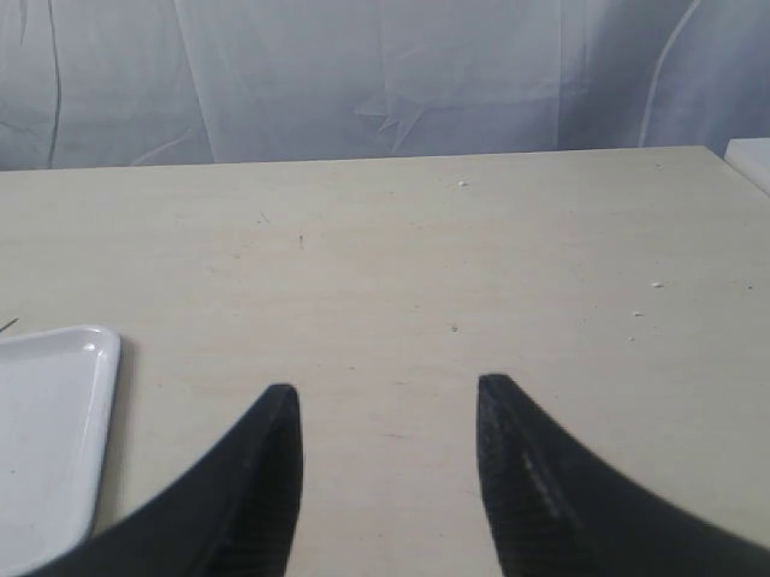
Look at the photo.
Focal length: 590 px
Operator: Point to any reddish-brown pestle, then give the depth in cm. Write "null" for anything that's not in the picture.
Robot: null
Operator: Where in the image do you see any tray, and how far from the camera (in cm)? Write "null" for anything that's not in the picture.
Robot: <72, 398>, 37.5 centimetres
